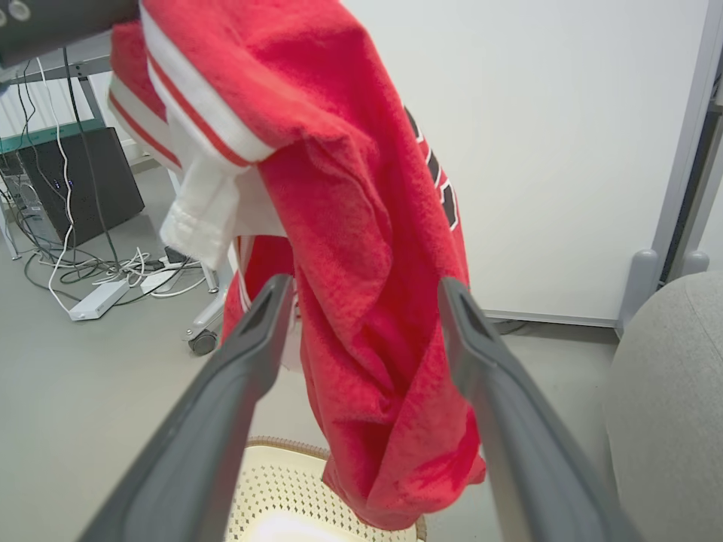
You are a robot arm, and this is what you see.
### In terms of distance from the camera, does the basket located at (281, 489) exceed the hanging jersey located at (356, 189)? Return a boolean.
true

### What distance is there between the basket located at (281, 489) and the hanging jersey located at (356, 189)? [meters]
They're about 0.55 meters apart.

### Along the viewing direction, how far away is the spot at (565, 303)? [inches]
Somewhere near 30 inches.

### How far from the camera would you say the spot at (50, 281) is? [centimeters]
Roughly 142 centimeters from the viewpoint.

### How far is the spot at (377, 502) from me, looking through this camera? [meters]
Estimated at 0.16 meters.

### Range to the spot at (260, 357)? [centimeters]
8 centimeters.

